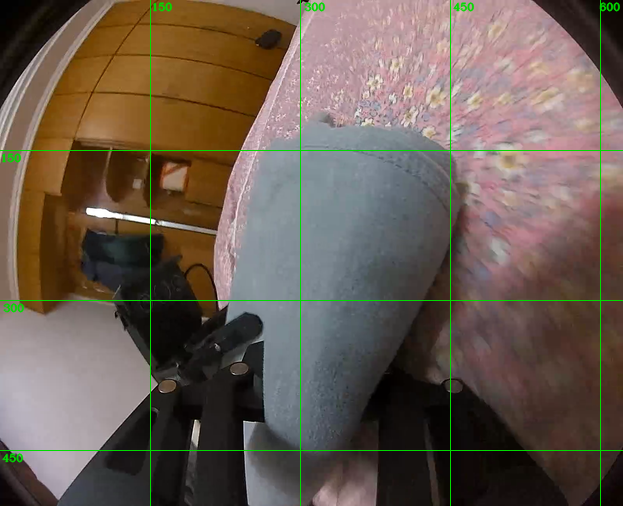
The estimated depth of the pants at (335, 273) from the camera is seven centimetres.
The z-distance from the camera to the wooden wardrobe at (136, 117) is one hundred twenty-four centimetres.
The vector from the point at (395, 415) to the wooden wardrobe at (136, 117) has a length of two hundred sixteen centimetres.
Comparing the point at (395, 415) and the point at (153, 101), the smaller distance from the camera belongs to the point at (395, 415).
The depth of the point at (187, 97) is one hundred forty centimetres.
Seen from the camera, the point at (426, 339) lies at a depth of nine centimetres.
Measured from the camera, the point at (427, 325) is nine centimetres away.
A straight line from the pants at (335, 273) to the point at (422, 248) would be three centimetres long.
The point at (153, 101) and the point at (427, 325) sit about two hundred sixteen centimetres from each other.
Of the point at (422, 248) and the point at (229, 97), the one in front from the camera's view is the point at (422, 248).
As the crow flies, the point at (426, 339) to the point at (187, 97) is two hundred fourteen centimetres.
